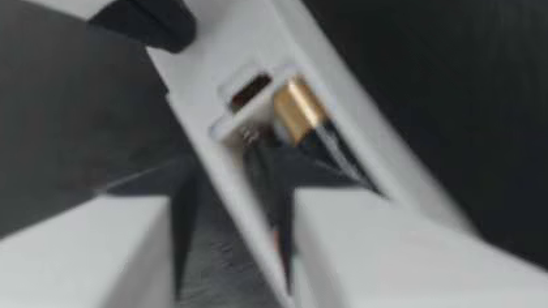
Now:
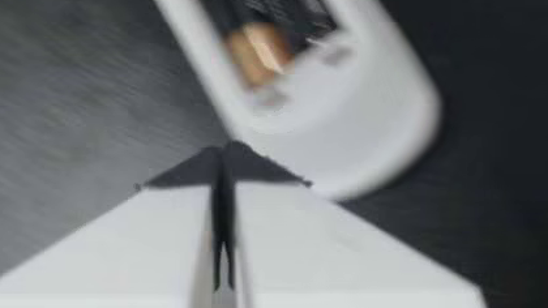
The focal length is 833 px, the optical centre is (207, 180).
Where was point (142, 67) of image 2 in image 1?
[200, 246]
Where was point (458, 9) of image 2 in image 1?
[514, 184]
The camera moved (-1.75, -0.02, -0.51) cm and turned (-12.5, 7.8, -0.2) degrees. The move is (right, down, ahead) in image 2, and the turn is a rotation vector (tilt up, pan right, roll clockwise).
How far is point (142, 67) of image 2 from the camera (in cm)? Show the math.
In image 1: (200, 246)
Lens distortion: small
With the camera's turn undone = (200, 246) rotated by (12.5, -7.8, 0.2) degrees = (85, 63)
Disparity in x = 85 - 142 = -57 px
Pixels from centre = 85 - 207 = -122 px
Depth = (focal length * move right - pixels from centre * move ahead) / disparity = (833 * (-1.75) - (-122) * (-0.51)) / (-57) = (-1457.75 - 62.22) / (-57) = -1519.97 / (-57) = 26.7 cm
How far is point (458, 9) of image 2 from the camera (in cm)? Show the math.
In image 1: (514, 184)
Lens distortion: small
With the camera's turn undone = (514, 184) rotated by (12.5, -7.8, 0.2) degrees = (396, 4)
Disparity in x = 396 - 458 = -62 px
Pixels from centre = 396 - 207 = 189 px
Depth = (focal length * move right - pixels from centre * move ahead) / disparity = (833 * (-1.75) - 189 * (-0.51)) / (-62) = (-1457.75 - (-96.39)) / (-62) = -1361.36 / (-62) = 22.0 cm
